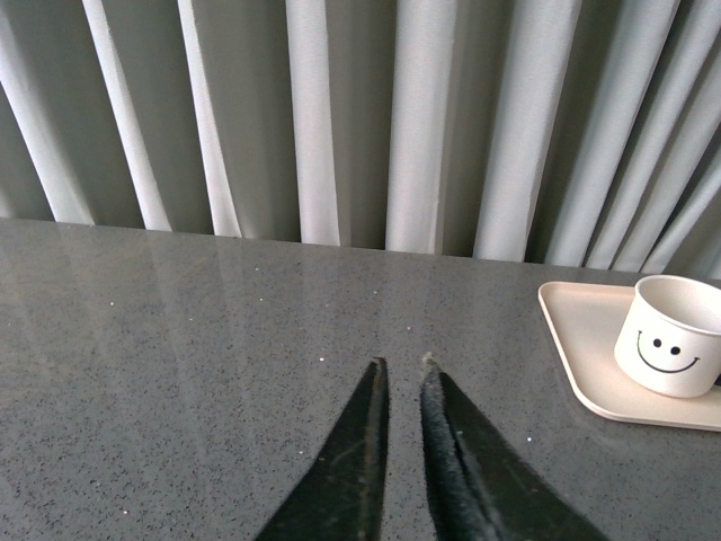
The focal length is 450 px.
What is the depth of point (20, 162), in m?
0.700
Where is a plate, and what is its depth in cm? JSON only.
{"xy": [584, 312], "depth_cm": 54.3}
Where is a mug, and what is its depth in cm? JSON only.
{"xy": [667, 349], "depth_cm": 39.8}
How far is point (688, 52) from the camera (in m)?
0.462
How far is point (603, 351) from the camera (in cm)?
48.1
